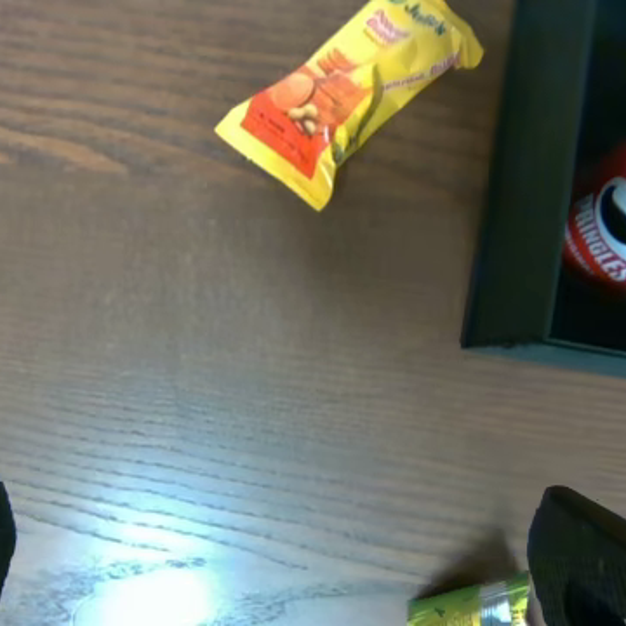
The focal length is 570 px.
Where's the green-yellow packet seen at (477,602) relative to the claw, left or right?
Going by the photo, right.
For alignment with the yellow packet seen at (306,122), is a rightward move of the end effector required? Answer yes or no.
Yes.
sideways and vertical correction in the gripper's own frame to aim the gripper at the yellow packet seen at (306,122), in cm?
Move the gripper 1.8cm right and 3.8cm up.
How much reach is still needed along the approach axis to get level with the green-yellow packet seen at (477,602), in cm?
The green-yellow packet seen at (477,602): 8.7cm.
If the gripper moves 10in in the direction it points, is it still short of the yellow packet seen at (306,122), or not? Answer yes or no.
No.
